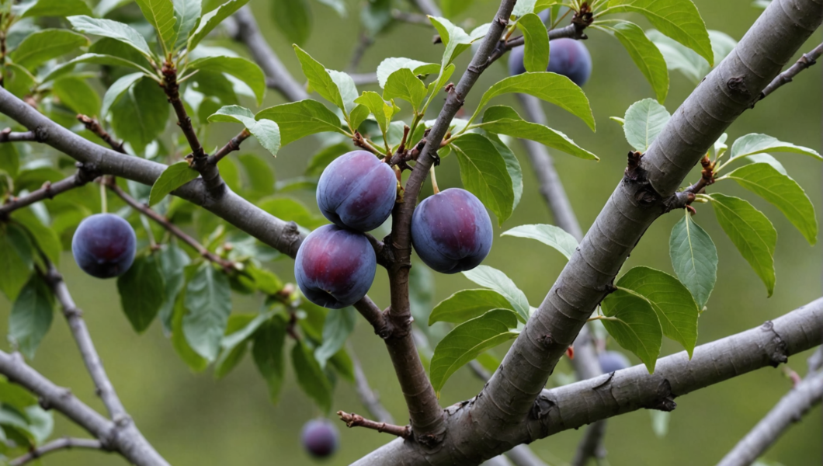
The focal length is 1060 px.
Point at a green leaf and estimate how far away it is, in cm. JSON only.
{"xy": [544, 92], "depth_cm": 58.0}
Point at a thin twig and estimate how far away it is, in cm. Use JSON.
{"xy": [374, 425], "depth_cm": 61.1}
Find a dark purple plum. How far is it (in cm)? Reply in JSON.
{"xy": [452, 231], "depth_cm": 57.3}
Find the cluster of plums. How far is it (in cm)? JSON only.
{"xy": [366, 210], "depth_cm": 56.2}
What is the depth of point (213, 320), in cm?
87.5
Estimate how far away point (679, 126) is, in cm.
53.8
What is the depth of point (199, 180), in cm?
65.3
